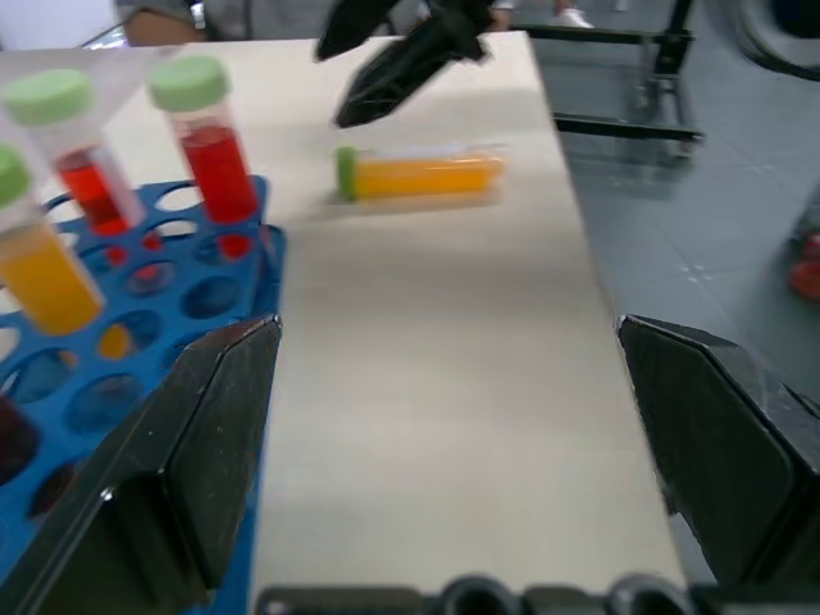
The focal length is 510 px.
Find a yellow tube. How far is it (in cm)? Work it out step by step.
Location: (451, 169)
Edges: (338, 173), (501, 171)
Size in pixels = sqrt((501 - 338)^2 + (173 - 171)^2) = 163 px
Physical size ≈ 10.9 cm
Depth = focal length * physical size / size in pixels = 510 * 10.9 / 163 = 34.1 cm
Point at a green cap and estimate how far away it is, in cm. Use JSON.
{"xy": [49, 96], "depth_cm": 21.5}
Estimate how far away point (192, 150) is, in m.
0.239
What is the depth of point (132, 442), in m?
0.061
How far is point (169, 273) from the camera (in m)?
0.240
